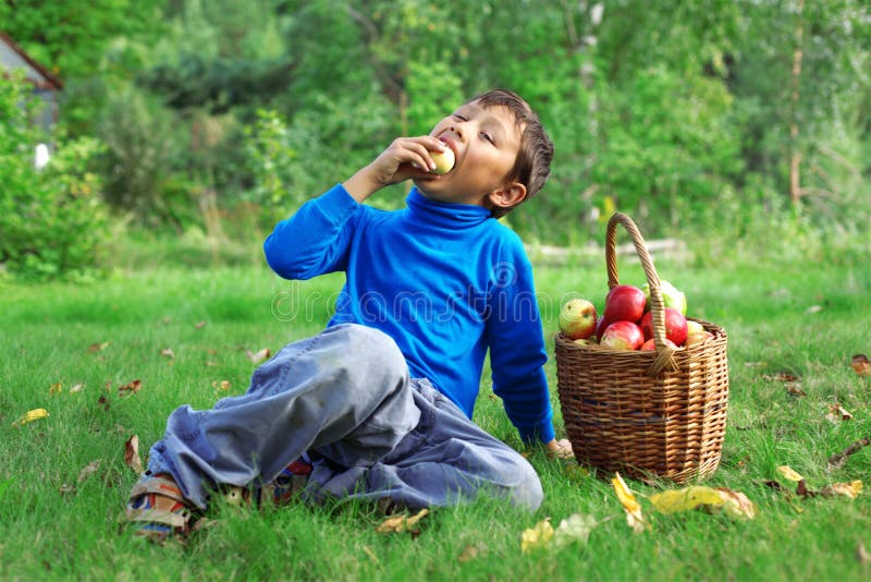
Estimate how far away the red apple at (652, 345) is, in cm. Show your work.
Opposite edges: (640, 348), (678, 347)
Actual span: about 11.3 cm
Span in pixels = sqrt((678 - 640)^2 + (348 - 347)^2) = 38 px
Focal length: about 790 px
Distance = focal length * actual span / span in pixels = 790 * 11.3 / 38 = 234.9 cm
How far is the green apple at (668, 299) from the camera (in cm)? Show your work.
Opposite edges: (642, 285), (687, 309)
Actual span: about 16.8 cm
Span in pixels = sqrt((687 - 642)^2 + (309 - 285)^2) = 51 px
Distance = focal length * actual span / span in pixels = 790 * 16.8 / 51 = 260.2 cm
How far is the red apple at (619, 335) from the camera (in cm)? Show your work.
Opposite edges: (599, 340), (644, 341)
Actual span: about 13.3 cm
Span in pixels = sqrt((644 - 599)^2 + (341 - 340)^2) = 45 px
Distance = focal length * actual span / span in pixels = 790 * 13.3 / 45 = 233.5 cm
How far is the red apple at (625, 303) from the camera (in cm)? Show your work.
Opposite edges: (605, 306), (646, 306)
Actual span: about 13.0 cm
Span in pixels = 646 - 605 = 41 px
Distance = focal length * actual span / span in pixels = 790 * 13.0 / 41 = 250.5 cm
